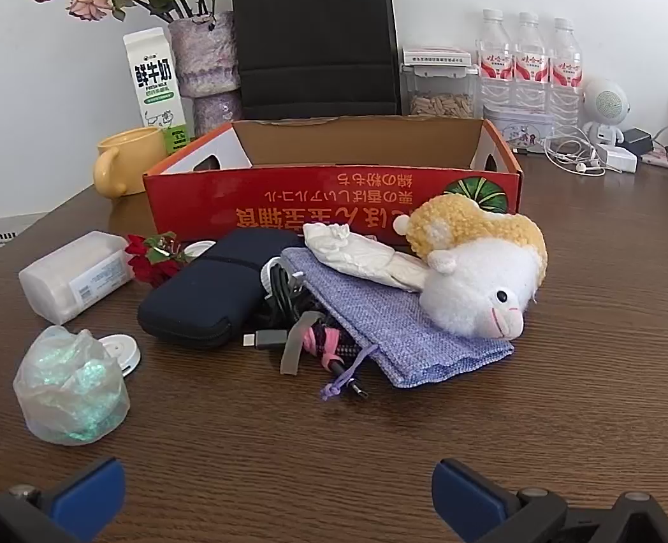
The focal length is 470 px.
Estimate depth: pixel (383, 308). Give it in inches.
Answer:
11.1 in
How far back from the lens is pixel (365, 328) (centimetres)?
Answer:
25.7 cm
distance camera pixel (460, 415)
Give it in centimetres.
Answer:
23.2 cm
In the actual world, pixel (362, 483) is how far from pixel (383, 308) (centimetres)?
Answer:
11.2 cm
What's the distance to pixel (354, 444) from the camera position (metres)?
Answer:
0.220 m
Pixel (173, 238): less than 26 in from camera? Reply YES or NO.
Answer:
YES
